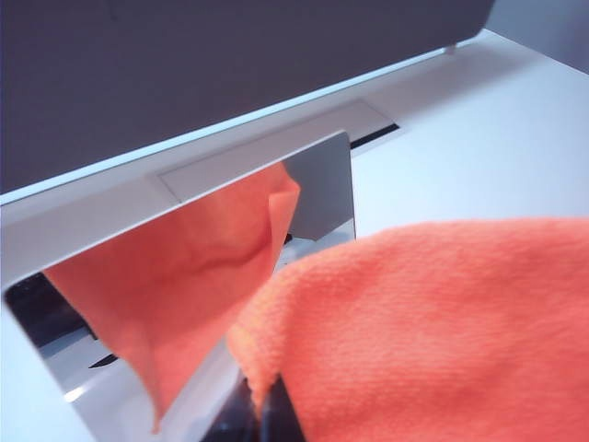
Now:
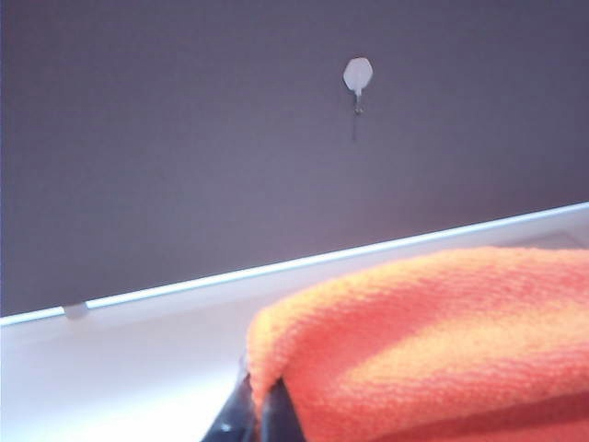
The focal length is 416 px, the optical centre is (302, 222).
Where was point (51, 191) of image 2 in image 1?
out of view
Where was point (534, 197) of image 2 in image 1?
[327, 69]
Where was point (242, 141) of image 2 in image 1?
out of view
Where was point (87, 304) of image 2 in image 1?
out of view
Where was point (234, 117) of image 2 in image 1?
out of view
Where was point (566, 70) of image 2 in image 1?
out of view
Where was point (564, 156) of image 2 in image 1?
[346, 24]
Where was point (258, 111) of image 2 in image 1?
out of view
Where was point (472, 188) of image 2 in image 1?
[264, 65]
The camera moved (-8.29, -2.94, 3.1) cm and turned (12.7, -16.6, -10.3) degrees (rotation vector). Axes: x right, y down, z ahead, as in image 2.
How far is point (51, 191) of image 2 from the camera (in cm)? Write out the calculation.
Match in image 1: out of view, so can't triangulate
Estimated depth ≈ 38.0 cm
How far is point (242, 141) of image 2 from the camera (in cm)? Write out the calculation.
Match in image 1: out of view, so can't triangulate
Estimated depth ≈ 41.5 cm
